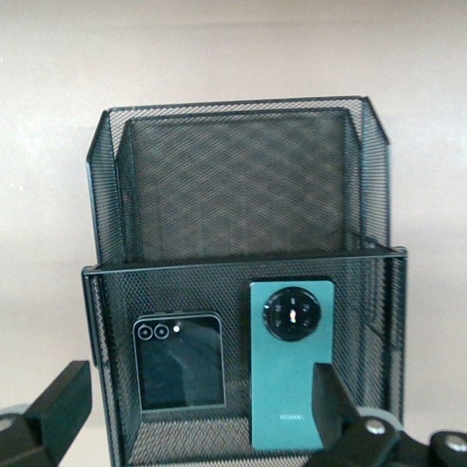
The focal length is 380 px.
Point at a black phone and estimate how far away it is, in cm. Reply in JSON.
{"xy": [177, 361], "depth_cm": 31.0}
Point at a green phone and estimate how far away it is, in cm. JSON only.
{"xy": [292, 365], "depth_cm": 31.4}
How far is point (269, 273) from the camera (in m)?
0.311
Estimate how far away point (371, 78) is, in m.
0.412
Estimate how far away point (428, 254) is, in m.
0.443
